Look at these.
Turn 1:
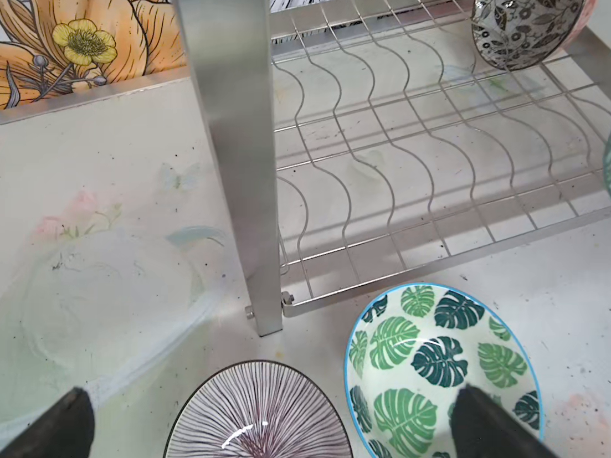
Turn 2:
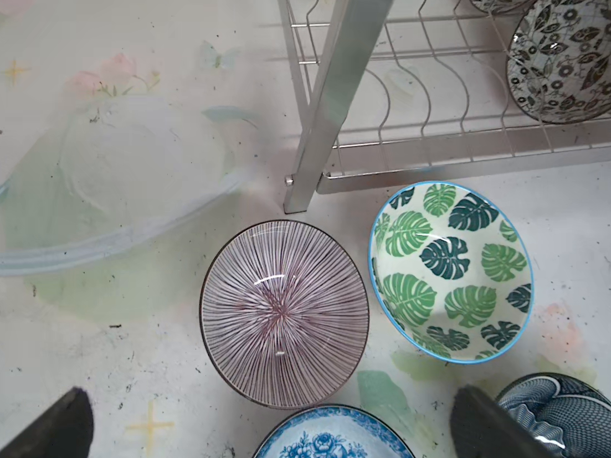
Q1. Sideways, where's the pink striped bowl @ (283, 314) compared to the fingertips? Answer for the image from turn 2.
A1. 0.9 cm right

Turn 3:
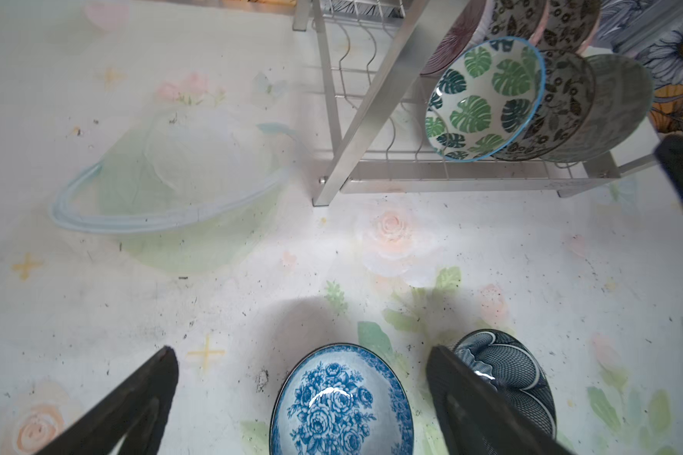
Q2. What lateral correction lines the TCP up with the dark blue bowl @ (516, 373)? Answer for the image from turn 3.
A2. 21.4 cm right

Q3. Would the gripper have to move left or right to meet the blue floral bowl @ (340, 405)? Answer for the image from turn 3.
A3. right

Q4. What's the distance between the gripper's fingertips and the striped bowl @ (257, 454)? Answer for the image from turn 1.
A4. 20.2 cm

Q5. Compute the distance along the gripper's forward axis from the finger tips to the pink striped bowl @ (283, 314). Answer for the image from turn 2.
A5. 16.1 cm

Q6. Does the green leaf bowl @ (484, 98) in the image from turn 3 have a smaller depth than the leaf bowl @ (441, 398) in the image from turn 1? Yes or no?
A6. no

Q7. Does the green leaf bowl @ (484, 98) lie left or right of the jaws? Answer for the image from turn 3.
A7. right

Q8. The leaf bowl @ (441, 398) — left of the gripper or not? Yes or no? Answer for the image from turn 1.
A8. no

